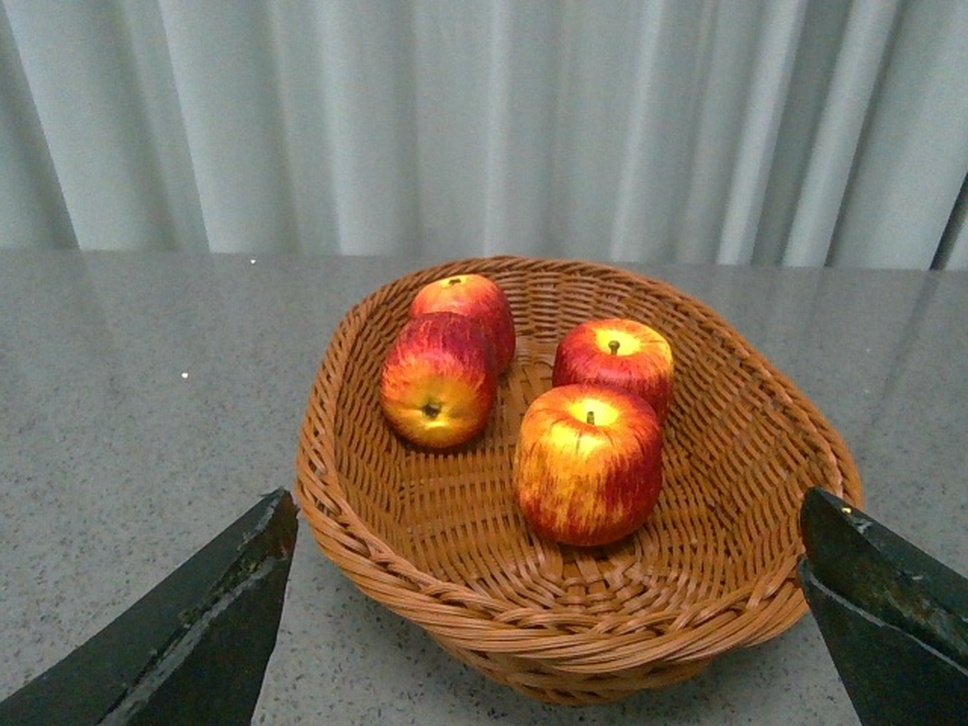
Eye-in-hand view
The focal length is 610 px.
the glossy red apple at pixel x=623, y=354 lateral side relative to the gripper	right
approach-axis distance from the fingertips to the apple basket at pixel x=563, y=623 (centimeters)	3.8
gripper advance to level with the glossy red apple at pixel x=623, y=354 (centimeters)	20.7
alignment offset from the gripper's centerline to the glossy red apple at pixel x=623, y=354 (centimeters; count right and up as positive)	(+6.6, -8.4)
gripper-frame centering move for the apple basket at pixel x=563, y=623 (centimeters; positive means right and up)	(+1.5, -8.3)
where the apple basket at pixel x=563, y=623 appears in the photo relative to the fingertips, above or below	below
